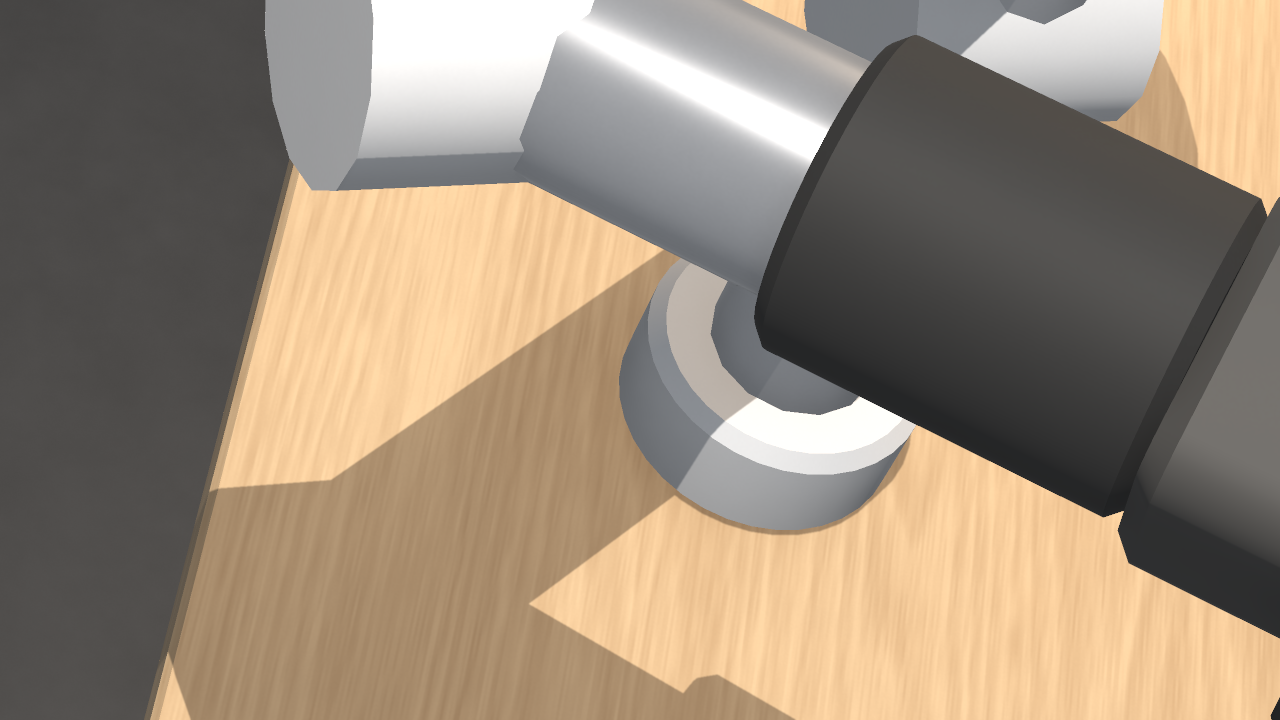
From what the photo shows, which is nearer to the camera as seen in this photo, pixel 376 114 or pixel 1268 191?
pixel 376 114

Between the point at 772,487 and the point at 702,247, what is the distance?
344mm

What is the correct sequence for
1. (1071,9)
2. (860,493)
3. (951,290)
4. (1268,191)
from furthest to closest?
1. (1268,191)
2. (860,493)
3. (1071,9)
4. (951,290)

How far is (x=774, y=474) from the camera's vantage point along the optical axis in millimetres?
1014

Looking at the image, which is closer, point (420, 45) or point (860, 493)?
point (420, 45)

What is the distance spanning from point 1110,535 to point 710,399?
0.134 meters

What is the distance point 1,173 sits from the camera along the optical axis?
84.77 inches

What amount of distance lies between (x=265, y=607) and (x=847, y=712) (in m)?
0.157

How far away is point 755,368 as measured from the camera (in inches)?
39.85

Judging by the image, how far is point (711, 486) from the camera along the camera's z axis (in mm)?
1024

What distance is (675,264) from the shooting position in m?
1.043

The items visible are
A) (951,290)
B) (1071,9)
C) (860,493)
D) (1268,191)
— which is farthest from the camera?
(1268,191)

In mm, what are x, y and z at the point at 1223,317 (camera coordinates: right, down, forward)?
(100, -7, 652)

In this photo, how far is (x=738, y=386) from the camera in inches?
40.13

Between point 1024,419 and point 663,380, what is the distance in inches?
14.38

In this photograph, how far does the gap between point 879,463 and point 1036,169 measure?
375 millimetres

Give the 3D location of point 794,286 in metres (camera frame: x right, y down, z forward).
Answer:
(0.027, -0.013, 0.663)

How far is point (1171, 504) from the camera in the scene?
646mm

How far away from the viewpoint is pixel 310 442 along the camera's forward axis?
1011mm

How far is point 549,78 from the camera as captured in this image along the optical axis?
2.213 feet

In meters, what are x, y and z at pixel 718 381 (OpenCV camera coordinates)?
(0.021, 0.006, 1.018)

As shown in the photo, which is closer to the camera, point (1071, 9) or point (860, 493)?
point (1071, 9)

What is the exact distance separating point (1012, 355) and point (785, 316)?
0.042 metres
